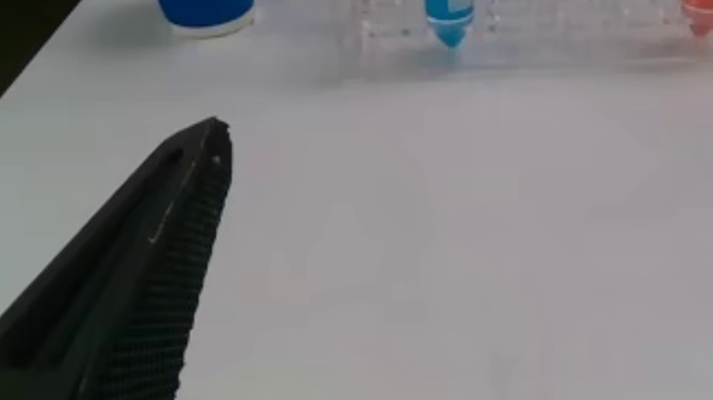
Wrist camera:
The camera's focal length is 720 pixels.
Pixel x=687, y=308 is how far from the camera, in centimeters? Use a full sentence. From where the picture was taken, pixel x=687, y=308 is about 27.6 centimeters away.
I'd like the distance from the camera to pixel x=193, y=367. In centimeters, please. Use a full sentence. Measured from the camera, pixel x=193, y=367 is 28.8 centimeters away.
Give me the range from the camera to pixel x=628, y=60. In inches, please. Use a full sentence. In this image, the depth of pixel x=628, y=60 is roughly 15.8 inches.
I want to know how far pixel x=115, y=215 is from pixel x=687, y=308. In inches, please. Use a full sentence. The distance of pixel x=115, y=215 from pixel x=687, y=308 is about 9.8 inches.
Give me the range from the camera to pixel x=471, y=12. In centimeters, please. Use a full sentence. The camera is separated from pixel x=471, y=12 by 39.0 centimeters.
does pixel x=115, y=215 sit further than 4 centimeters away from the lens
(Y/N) Y
